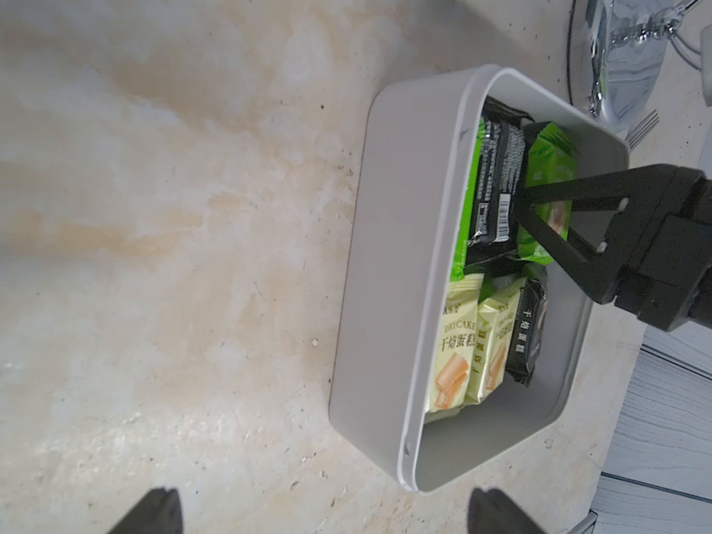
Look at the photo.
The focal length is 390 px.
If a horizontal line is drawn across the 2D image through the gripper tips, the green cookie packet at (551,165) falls above it.
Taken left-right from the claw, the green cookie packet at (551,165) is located 14 centimetres right.
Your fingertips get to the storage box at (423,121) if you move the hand 5 centimetres right, 7 centimetres up and 11 centimetres forward.
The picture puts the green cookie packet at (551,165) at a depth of 22 centimetres.
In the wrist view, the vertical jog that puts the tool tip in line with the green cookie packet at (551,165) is 4 centimetres up.
